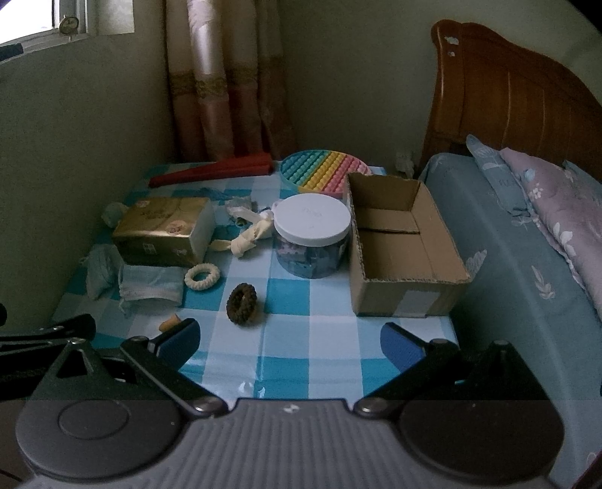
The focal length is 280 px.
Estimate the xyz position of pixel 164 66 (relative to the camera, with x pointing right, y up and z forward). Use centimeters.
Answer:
(-34.3, 51.9, 56.6)

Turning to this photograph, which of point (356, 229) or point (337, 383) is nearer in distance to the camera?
point (337, 383)

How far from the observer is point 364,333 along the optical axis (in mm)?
310

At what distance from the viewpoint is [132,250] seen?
36.2cm

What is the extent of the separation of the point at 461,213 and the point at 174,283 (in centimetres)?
86.9

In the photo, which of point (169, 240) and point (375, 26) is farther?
point (375, 26)

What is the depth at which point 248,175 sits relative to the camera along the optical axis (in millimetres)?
573

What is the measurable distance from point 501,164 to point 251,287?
3.406 feet

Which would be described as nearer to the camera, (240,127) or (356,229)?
(356,229)

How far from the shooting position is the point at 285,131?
1.067 m

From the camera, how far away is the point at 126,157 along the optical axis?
0.500m

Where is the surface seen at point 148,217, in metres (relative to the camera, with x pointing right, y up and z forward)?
(-0.208, 0.059, 0.367)

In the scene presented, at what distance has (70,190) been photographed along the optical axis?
1.138 ft

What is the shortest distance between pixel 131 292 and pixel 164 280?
0.048 metres

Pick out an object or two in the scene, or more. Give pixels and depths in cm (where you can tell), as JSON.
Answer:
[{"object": "white-lidded jar", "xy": [310, 235], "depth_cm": 32.6}, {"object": "rainbow pop toy", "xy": [324, 171], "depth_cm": 56.7}, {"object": "knotted cream cloth", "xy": [250, 237], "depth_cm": 39.4}, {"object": "light-blue pouch", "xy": [151, 288], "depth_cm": 32.3}, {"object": "brown hair tie", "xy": [242, 299]}, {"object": "white hair tie", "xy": [201, 277]}]

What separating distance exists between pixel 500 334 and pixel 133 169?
0.968 m

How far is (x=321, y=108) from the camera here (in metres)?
1.126

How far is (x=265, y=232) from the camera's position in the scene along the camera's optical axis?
0.399m
